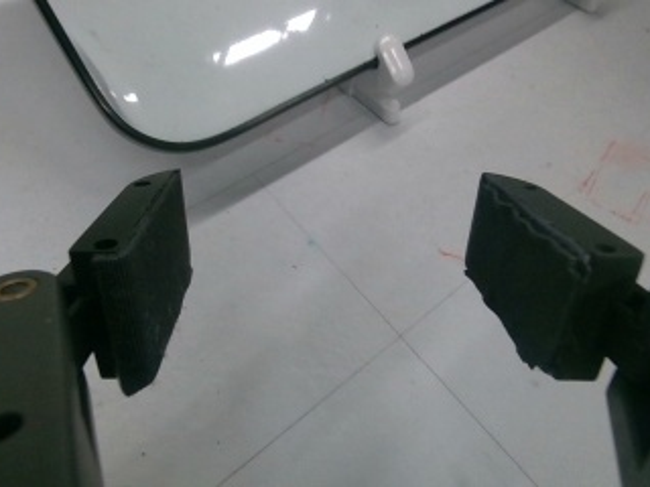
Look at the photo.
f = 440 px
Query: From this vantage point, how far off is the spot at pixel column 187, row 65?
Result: 15.5 cm.
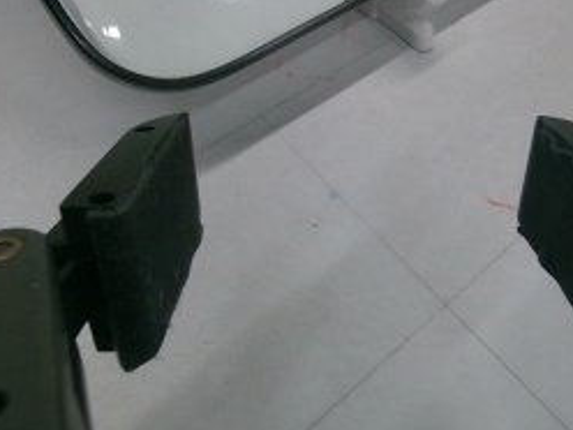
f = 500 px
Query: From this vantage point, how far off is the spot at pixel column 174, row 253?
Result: 9.8 cm.
